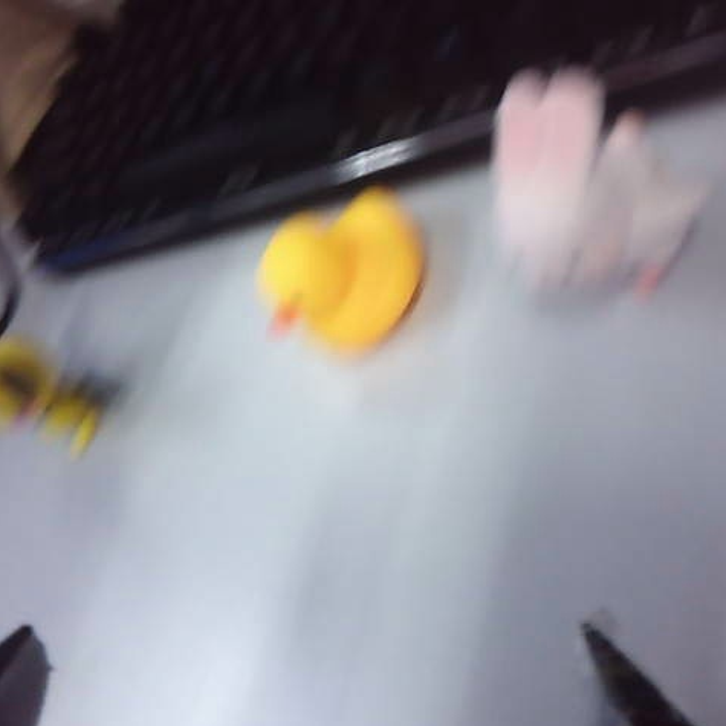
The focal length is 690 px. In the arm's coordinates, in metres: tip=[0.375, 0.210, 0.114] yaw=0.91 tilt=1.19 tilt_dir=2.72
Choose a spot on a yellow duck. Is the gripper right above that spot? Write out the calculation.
Yellow duck: pixel (341, 274)
Spot straight below the gripper: (526, 711)
Gap right in the picture ≈ -0.033 m
Gap up in the picture ≈ 0.115 m
Picture right, in the arm's axes = (cos(yaw), sin(yaw)) = (cos(0.91), sin(0.91)) = (0.614, 0.790)
Picture up, in the arm's axes = (-sin(yaw), cos(yaw)) = (-0.790, 0.614)
Move = gap right * picture right + gap up * picture up = -0.033 * (0.614, 0.790) + 0.115 * (-0.790, 0.614) = (-0.111, 0.045) m
Goal = tip + move = (0.375, 0.210) + (-0.111, 0.045) = (0.264, 0.255) m
Distance to move = sqrt((-0.111)^2 + 0.045^2) = 0.120 m
Lined up (within 0.02 m)? 0.120 >= 0.02, so no
